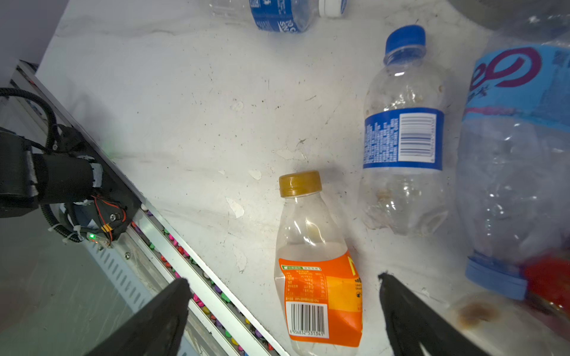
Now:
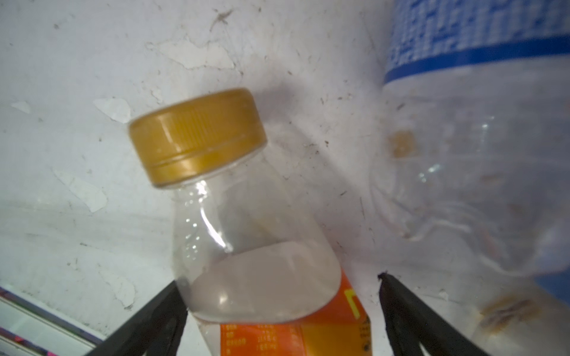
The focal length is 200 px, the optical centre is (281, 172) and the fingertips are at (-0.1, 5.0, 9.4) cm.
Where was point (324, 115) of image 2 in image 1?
[344, 179]
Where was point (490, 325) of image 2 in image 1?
[465, 321]
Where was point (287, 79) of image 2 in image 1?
[327, 164]
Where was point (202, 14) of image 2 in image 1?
[294, 140]
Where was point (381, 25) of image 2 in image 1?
[364, 145]
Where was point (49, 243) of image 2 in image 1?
[215, 231]
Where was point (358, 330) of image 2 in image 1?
[355, 280]
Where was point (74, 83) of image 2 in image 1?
[242, 164]
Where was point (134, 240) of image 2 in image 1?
[251, 233]
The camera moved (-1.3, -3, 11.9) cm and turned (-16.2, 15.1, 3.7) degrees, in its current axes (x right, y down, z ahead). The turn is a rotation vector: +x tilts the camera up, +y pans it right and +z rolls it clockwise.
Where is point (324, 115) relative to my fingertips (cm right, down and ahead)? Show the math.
Same point in image 1: (344, 179)
Lens distortion: small
With the camera's turn undone = (344, 179) rotated by (16.2, -15.1, -3.7) degrees = (289, 120)
Disparity in x = 289 − 324 = -35 px
Pixels from centre = 289 − 281 = 8 px
Depth = (focal length × move right − pixels from centre × move ahead) / disparity = (200 × (-1.3) − 8 × 11.9) / (-35) = (-260 − 95.2) / (-35) = -355.2 / (-35) = 10.1 cm
Right of the camera ≈ 2.2 cm
Down from the camera ≈ -2.7 cm
From the fingertips = (right, down, depth) − fingertips = (2.2, -2.7, 10.1) − (-0.1, 5.0, 9.4) = (2.3, -7.7, 0.7) cm
Between the fingers? no
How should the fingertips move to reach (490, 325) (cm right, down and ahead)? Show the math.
Same point in image 1: (465, 321)
Lens distortion: small
With the camera's turn undone = (465, 321) rotated by (16.2, -15.1, -3.7) degrees = (375, 224)
Disparity in x = 375 − 490 = -115 px
Pixels from centre = 375 − 281 = 94 px
Depth = (focal length × move right − pixels from centre × move ahead) / disparity = (200 × (-1.3) − 94 × 11.9) / (-115) = (-260 − 1118.6) / (-115) = -1378.6 / (-115) = 12.0 cm
Right of the camera ≈ 12.6 cm
Down from the camera ≈ 8.7 cm
From the fingertips = (right, down, depth) − fingertips = (12.6, 8.7, 12.0) − (-0.1, 5.0, 9.4) = (12.7, 3.7, 2.6) cm
Between the fingers? no
